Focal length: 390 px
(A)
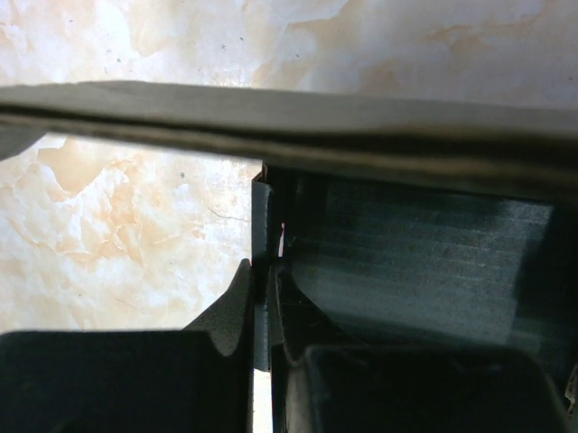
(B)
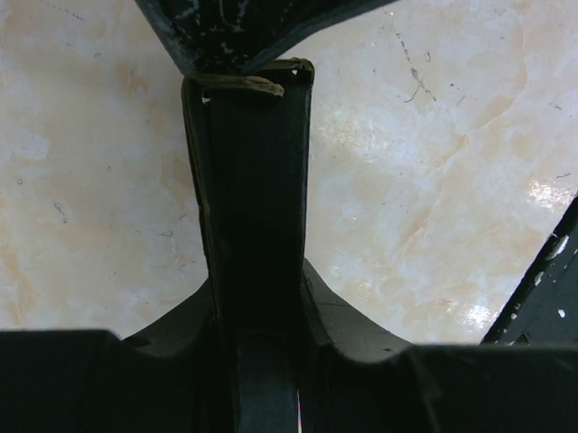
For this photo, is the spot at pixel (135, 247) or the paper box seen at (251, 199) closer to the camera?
The paper box seen at (251, 199) is closest.

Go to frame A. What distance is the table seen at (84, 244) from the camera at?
Looks like 213 mm.

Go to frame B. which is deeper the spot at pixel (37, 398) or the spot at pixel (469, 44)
The more distant is the spot at pixel (469, 44).

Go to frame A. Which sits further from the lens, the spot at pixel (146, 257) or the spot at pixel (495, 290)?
My answer is the spot at pixel (146, 257).

